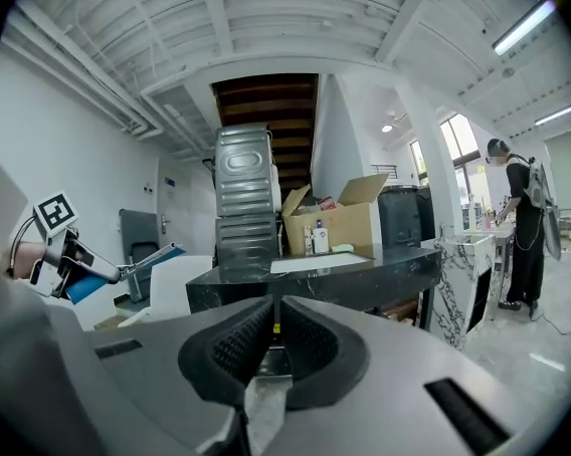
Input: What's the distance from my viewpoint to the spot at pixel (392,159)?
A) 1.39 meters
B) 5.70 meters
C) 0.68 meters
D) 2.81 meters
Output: D) 2.81 meters
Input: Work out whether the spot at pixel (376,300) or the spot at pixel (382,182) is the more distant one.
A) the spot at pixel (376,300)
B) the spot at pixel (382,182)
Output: B) the spot at pixel (382,182)
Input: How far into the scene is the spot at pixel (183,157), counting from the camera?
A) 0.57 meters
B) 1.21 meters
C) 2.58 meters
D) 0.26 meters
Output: C) 2.58 meters
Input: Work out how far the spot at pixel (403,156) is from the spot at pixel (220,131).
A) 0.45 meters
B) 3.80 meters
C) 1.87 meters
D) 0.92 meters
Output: B) 3.80 meters
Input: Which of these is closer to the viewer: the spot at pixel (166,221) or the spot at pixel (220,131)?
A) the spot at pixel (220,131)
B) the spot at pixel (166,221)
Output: A) the spot at pixel (220,131)
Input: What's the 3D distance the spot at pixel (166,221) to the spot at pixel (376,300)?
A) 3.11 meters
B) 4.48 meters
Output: A) 3.11 meters
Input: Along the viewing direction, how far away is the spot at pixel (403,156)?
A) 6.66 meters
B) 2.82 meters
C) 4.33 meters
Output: B) 2.82 meters
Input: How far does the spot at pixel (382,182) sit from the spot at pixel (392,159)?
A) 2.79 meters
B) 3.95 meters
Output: A) 2.79 meters
